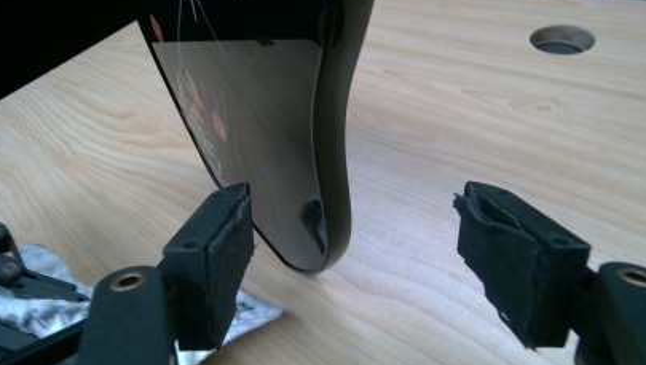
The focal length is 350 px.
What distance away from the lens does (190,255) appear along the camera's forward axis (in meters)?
0.068

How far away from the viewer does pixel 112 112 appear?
1.220 feet

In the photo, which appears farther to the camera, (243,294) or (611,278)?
(243,294)

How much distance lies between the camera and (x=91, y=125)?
1.190 ft

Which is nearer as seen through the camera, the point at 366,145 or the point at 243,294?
the point at 243,294

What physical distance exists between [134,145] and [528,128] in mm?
335

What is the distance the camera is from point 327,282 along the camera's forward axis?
0.204 m

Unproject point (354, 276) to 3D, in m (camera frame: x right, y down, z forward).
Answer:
(0.019, 0.055, 0.203)

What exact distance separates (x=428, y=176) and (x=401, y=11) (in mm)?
245

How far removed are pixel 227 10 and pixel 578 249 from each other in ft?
0.343

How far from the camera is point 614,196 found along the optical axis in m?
0.202

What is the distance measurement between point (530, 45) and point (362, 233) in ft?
0.791

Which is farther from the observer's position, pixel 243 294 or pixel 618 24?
pixel 618 24

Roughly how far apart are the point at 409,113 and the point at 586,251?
0.227m

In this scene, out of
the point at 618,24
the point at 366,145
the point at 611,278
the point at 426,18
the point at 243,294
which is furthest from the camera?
the point at 426,18

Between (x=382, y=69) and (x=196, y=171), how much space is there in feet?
0.631

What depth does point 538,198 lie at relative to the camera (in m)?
0.211

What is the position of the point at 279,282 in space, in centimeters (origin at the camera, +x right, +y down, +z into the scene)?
(-2.6, 6.1, 21.0)

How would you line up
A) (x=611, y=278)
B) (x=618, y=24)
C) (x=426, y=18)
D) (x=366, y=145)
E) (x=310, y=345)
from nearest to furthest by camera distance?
(x=611, y=278), (x=310, y=345), (x=366, y=145), (x=618, y=24), (x=426, y=18)

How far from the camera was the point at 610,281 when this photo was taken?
6.1 cm

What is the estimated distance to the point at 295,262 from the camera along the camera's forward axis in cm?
19.5

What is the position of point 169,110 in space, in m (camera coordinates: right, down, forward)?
(-0.156, -0.073, 0.353)

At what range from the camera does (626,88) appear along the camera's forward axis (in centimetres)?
25.4
